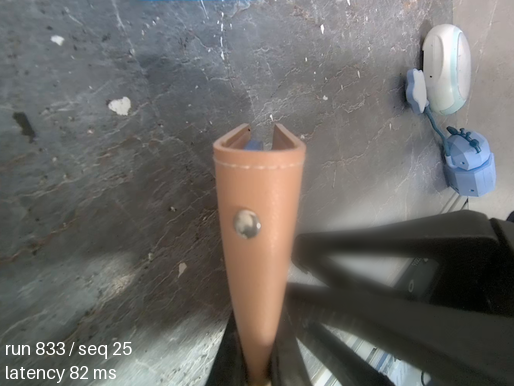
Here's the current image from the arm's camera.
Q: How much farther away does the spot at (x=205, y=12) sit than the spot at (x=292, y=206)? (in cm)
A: Something like 6.1cm.
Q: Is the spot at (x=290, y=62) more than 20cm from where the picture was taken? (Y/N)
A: N.
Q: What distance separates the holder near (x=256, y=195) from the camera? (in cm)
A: The camera is 5.6cm from the holder near (x=256, y=195).
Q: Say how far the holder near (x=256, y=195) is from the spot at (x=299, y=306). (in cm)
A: Approximately 6.3cm.
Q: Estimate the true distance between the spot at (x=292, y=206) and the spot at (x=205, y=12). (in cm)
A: I'd say 11.0cm.
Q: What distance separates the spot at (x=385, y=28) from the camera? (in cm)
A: 25.5cm or so.
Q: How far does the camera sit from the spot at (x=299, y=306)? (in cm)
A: Looks like 10.2cm.
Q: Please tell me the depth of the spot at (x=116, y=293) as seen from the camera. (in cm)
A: 10.5cm.
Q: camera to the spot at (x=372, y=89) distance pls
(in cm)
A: It's about 24.0cm away.
